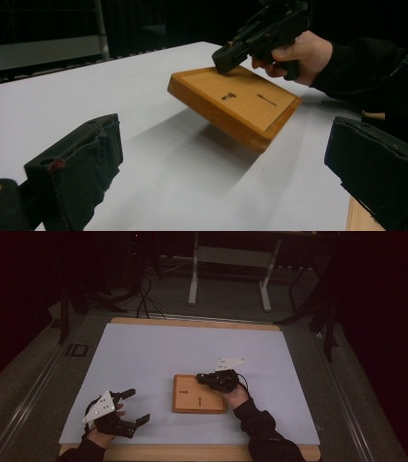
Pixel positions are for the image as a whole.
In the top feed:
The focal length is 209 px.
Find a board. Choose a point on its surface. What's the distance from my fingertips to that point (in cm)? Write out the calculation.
Where the fingertips would meet: pixel (223, 127), depth ≈ 11.2 cm
Board: pixel (240, 103), depth ≈ 21.5 cm
Ahead = object depth - fingertip depth = 21.5 - 11.2 = 10.3 cm
Right of the fingertips ≈ 2.8 cm
Down from the fingertips ≈ -1.9 cm
Distance = sqrt(ahead^2 + right^2 + down^2) = sqrt(10.3^2 + 2.8^2 + (-1.9)^2) = 10.8 cm
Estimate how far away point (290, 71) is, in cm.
31.8
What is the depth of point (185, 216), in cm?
16.5
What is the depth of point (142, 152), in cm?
22.6
